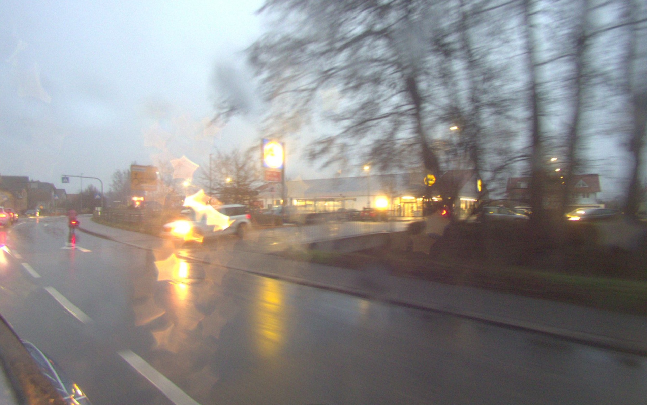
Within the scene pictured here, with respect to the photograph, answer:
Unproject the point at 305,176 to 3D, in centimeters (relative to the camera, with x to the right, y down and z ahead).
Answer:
(-45, -87, 1193)

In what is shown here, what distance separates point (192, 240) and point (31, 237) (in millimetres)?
48959

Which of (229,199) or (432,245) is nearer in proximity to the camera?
(432,245)

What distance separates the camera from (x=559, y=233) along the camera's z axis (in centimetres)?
747

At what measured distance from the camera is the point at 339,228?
43.0 feet

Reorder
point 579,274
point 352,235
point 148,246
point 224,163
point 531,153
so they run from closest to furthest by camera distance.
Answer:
point 579,274 → point 531,153 → point 352,235 → point 148,246 → point 224,163

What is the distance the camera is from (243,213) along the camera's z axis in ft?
54.2

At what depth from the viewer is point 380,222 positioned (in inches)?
595

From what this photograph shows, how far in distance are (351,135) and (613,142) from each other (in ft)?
24.7

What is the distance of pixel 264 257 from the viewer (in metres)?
10.8

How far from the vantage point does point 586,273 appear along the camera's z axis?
6.53m

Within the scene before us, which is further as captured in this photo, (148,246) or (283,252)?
(148,246)

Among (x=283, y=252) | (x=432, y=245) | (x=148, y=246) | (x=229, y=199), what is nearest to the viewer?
(x=432, y=245)

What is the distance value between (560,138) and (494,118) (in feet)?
4.88

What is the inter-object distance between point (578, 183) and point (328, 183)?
7215mm

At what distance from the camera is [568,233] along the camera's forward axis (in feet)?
24.1

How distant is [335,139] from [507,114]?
6133mm

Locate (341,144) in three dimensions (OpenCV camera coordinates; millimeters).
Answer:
(920, -2186, 13408)

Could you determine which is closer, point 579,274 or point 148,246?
point 579,274

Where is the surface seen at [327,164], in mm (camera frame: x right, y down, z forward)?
(376, -1444, 13585)

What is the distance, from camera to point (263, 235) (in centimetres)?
1806

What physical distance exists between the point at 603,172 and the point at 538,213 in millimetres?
1448

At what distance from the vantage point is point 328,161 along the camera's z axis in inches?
537
